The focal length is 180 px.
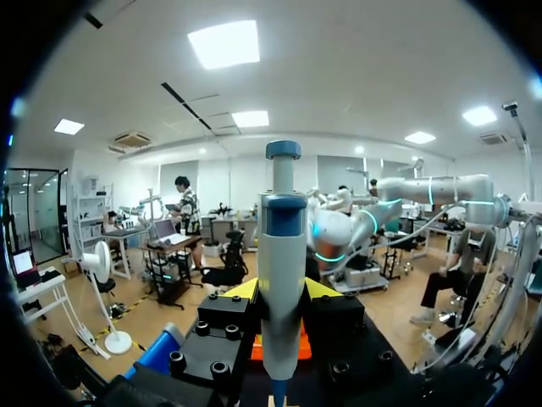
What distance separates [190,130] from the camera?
9.770 feet

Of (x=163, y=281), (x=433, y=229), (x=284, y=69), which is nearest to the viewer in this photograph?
(x=284, y=69)

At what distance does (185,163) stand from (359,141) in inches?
202.30

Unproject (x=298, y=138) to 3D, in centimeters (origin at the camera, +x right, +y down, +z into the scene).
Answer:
(41.3, -162.2, 372.1)

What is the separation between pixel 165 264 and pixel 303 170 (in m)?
4.357

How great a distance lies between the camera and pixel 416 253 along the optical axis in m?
3.017

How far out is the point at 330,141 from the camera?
150.30 inches

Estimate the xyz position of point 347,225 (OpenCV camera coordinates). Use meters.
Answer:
(0.162, 0.033, 0.407)

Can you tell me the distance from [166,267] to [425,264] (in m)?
4.401

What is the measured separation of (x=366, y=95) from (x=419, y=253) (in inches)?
131.55

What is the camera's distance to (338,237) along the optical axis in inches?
15.65

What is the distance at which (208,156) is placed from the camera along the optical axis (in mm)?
4889

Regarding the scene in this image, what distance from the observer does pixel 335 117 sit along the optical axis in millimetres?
2793

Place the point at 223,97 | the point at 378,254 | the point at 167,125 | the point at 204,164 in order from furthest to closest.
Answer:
the point at 204,164, the point at 378,254, the point at 167,125, the point at 223,97

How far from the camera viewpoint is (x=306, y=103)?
2330 mm

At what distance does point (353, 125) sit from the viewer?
121.45 inches

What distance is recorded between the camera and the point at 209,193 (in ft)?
17.085

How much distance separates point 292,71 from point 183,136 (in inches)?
109.73

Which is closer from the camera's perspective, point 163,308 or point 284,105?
point 163,308

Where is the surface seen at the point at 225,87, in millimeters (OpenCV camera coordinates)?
(-677, -1559, 1784)

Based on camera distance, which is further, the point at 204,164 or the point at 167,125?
the point at 204,164

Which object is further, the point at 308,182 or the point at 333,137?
the point at 308,182

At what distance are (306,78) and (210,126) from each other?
2126 mm
